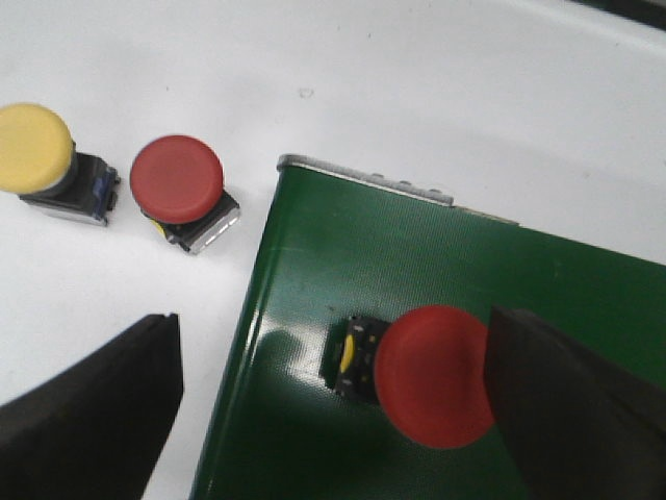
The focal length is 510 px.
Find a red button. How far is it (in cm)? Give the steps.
Position in the image: (427, 373)
Edge pixels: (427, 305), (437, 448)
Span in pixels = sqrt((437 - 427)^2 + (448 - 305)^2) = 143 px
Actual span: about 3.8 cm
Distance = focal length * actual span / span in pixels = 510 * 3.8 / 143 = 13.6 cm
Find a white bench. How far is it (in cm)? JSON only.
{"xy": [416, 94], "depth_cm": 31.9}
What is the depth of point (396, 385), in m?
0.140
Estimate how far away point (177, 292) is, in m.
0.278
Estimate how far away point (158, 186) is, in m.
0.215
